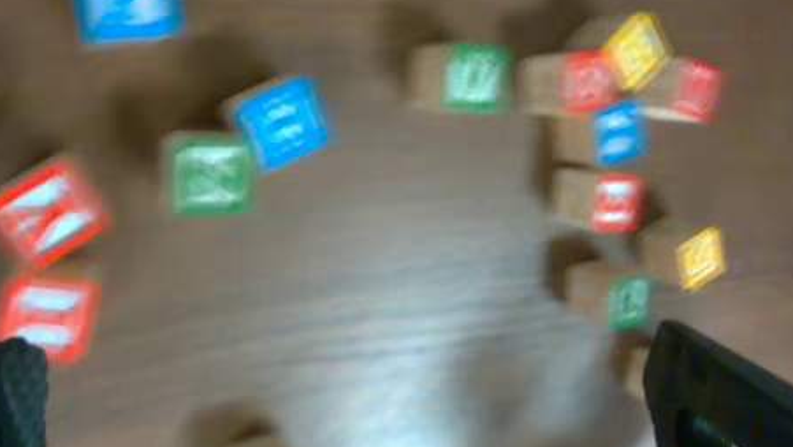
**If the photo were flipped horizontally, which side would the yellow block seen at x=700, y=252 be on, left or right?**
Left.

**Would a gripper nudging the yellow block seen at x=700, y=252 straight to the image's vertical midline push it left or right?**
Left.

